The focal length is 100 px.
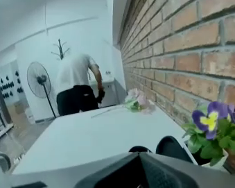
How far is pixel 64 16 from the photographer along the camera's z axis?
205.3cm

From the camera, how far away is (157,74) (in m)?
0.459

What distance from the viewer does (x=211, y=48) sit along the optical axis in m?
0.150

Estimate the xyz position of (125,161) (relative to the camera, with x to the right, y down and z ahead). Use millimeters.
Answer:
(6, 61, 84)

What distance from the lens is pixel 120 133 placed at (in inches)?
14.19

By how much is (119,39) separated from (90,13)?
1066 millimetres

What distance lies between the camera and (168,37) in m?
0.311

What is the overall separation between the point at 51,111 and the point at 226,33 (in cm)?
307.2

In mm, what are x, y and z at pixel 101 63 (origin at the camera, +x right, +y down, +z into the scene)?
(-369, -687, 2354)

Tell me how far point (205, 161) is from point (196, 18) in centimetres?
30.0

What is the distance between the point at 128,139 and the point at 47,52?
279.9 centimetres

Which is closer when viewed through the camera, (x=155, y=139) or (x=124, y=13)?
(x=155, y=139)

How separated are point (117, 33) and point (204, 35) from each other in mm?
1477

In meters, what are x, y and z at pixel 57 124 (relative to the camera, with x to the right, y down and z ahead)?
(-0.331, 0.160, 0.538)

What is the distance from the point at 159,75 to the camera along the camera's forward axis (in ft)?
1.432

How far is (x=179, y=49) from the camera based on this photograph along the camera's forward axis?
0.852 ft

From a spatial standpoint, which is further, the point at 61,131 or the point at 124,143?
the point at 61,131

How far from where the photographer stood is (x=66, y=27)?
2127 mm

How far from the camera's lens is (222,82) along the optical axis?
0.443 ft

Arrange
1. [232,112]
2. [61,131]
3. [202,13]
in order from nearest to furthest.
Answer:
[232,112] → [202,13] → [61,131]

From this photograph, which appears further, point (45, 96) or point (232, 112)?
point (45, 96)

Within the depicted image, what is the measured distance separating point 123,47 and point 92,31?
3.658 feet

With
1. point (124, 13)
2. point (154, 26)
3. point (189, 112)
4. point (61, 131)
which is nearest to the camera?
point (189, 112)
